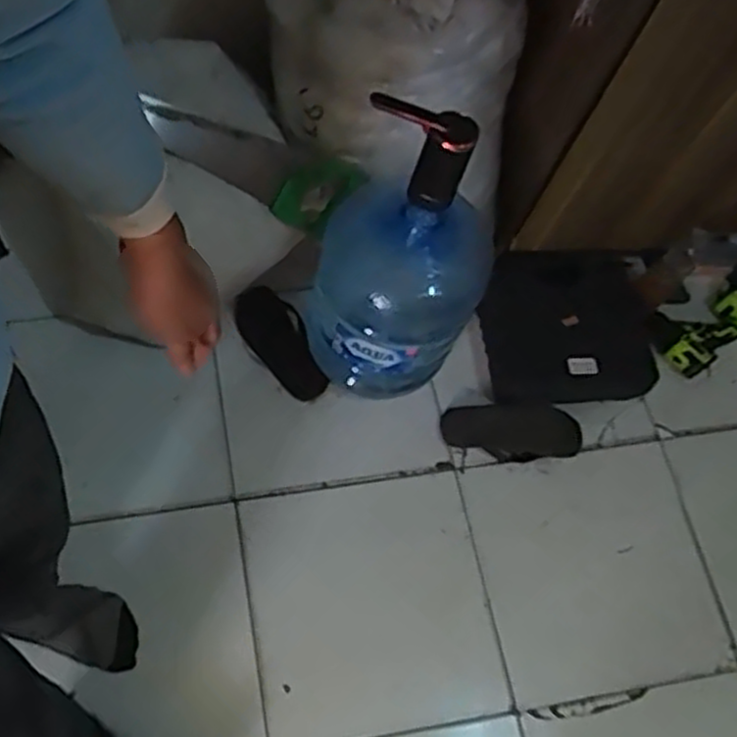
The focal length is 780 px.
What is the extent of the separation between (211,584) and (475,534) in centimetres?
46.8

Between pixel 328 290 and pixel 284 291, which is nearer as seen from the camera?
pixel 328 290

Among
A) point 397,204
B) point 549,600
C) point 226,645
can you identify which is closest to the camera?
point 397,204

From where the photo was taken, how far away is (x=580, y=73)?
3.889 ft

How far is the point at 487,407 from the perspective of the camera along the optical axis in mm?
1480

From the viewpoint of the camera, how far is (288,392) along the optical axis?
1.430 metres

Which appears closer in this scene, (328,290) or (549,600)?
(328,290)

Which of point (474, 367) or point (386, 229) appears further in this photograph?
point (474, 367)

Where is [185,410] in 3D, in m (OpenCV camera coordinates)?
(-0.328, 0.074, 1.368)

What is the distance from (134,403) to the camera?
4.442ft

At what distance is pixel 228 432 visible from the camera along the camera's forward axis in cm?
137.2

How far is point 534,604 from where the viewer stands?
1371 millimetres

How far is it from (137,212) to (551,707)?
110.2 cm

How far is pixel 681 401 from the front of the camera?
1.565 meters

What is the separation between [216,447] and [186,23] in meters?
0.728

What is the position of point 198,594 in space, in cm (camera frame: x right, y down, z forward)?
(-28.2, 37.0, 127.2)

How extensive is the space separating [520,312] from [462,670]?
64.1 cm

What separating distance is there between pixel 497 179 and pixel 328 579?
2.552 ft

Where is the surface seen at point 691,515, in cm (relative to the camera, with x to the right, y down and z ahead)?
(57.4, 26.2, 149.7)

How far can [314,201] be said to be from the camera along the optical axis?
1244 millimetres

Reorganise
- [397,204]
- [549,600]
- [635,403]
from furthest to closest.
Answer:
1. [635,403]
2. [549,600]
3. [397,204]

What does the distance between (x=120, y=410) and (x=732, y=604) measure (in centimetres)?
111.2

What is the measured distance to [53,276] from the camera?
4.081 ft
